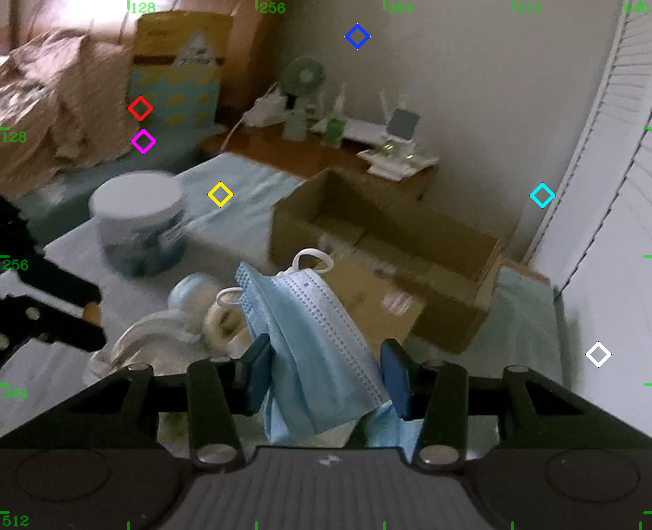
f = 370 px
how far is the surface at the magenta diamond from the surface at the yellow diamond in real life 449 mm
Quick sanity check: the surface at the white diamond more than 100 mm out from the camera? Yep
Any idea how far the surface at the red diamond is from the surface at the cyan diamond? 1067 mm
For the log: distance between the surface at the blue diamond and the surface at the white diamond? 963 mm
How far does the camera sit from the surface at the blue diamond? 907 mm
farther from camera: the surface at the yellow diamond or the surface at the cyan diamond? The surface at the cyan diamond
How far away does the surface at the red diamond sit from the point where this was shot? 805 mm
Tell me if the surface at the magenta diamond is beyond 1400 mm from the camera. Nope
